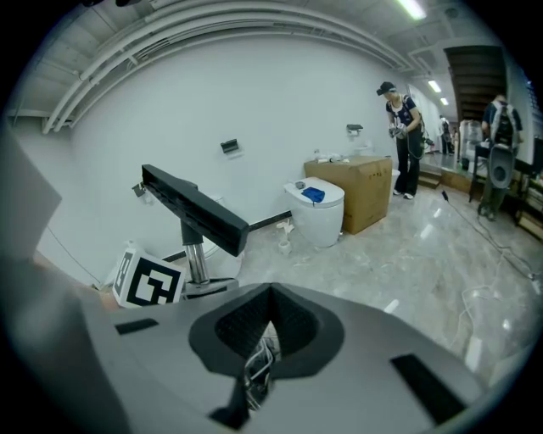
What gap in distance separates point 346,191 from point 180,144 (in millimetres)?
1684

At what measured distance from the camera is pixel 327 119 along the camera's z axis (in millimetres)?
1339

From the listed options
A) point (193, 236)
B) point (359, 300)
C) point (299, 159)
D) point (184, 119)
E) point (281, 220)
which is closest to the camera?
point (193, 236)

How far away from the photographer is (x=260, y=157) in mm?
1345

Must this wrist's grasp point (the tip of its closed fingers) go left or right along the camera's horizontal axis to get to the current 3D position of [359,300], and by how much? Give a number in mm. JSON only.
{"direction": "right", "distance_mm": 531}

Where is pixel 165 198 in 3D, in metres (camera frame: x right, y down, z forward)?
(-0.170, -0.030, 0.165)

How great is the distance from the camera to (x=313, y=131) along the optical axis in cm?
137.0

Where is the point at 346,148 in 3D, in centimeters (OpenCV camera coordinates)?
(106.1, -100.7, 157.5)

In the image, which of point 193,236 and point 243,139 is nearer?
point 193,236

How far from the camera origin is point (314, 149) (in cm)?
146.5

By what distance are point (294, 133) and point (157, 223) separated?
77.41 inches

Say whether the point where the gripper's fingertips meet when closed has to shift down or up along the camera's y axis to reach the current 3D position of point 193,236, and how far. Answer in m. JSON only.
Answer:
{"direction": "up", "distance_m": 0.023}

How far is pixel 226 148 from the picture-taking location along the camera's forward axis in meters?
1.20

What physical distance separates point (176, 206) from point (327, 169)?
1.27 m

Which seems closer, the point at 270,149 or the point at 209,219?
the point at 209,219

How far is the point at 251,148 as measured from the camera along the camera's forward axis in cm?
128.2

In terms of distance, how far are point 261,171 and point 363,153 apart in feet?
4.63

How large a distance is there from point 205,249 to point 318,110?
6.268ft

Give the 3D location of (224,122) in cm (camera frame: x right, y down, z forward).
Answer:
(-50.5, -99.0, 109.4)

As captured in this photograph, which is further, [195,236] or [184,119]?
[184,119]

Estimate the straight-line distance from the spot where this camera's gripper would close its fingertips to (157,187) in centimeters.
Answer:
22.0

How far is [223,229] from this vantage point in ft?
0.43

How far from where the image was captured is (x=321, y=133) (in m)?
1.40

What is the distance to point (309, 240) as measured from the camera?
1.21 m

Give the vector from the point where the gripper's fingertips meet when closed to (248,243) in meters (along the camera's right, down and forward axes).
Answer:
(-0.282, 0.241, 1.330)

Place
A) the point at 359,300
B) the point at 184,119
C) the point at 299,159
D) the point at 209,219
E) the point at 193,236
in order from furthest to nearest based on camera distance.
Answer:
the point at 299,159
the point at 184,119
the point at 359,300
the point at 193,236
the point at 209,219

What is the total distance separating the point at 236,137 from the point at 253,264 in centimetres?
129.5
